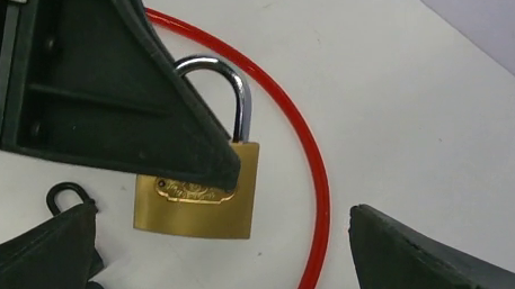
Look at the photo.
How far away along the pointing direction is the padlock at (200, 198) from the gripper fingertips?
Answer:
Approx. 16 millimetres.
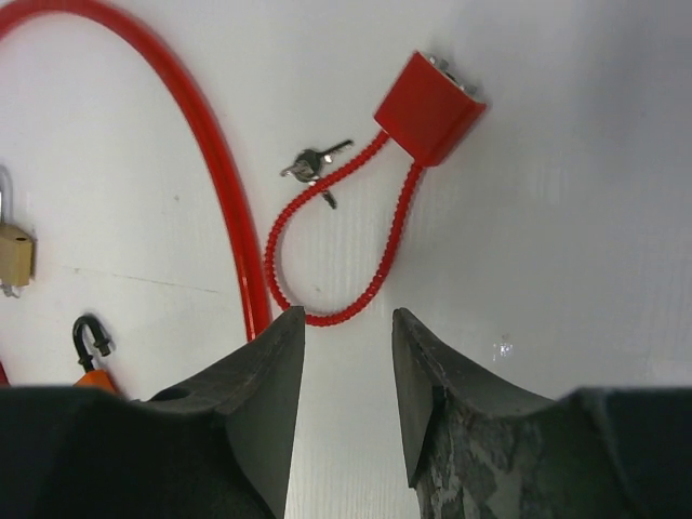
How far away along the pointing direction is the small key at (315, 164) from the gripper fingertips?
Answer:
Approx. 88 millimetres.
